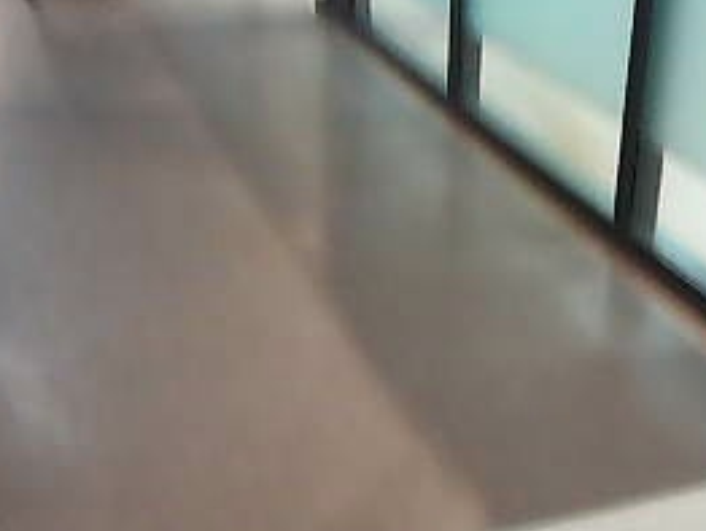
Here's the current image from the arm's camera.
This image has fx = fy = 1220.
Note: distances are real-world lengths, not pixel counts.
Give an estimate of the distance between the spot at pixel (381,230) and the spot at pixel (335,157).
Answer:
1.6 feet
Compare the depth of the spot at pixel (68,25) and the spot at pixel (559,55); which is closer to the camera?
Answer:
The spot at pixel (559,55)
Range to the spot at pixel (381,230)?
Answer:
8.8 feet
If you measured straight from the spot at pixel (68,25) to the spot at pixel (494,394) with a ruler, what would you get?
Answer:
8.5 feet
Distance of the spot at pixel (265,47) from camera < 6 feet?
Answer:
No
